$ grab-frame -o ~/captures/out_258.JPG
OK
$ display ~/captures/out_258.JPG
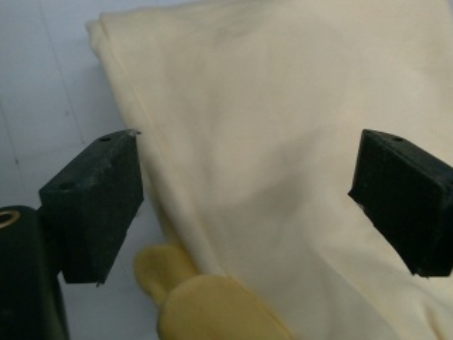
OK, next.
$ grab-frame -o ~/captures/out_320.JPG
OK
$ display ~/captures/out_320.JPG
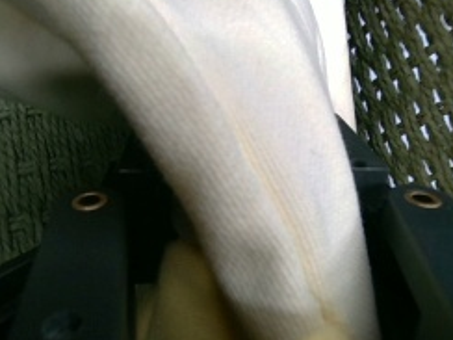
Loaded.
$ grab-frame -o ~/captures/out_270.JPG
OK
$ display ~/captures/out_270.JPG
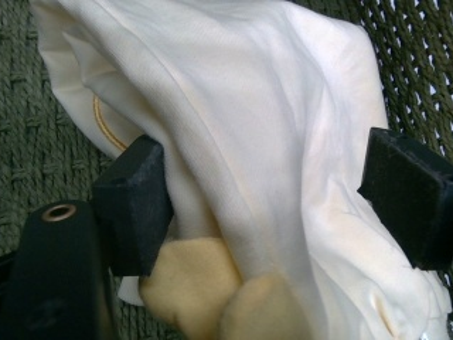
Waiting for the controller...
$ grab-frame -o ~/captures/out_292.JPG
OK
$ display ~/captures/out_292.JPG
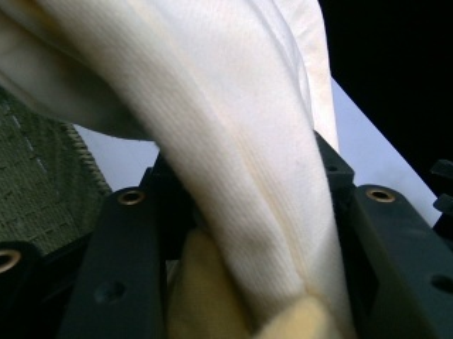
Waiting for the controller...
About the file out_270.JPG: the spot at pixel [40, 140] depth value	16.8 cm.
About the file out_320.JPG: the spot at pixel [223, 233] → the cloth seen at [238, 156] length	1.3 cm.
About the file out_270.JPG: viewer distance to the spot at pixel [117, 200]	7.7 cm.
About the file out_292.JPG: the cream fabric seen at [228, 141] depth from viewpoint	6.4 cm.
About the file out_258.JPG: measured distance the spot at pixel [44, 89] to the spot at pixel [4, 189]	5.1 cm.
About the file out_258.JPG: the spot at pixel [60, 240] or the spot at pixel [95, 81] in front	The spot at pixel [60, 240].
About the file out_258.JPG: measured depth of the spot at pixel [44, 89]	15.2 cm.
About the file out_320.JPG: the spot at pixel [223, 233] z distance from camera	6.7 cm.
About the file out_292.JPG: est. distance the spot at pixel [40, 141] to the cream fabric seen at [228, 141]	26.3 cm.
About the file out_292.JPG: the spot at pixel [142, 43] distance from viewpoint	5.9 cm.
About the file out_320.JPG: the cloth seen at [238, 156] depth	6.5 cm.
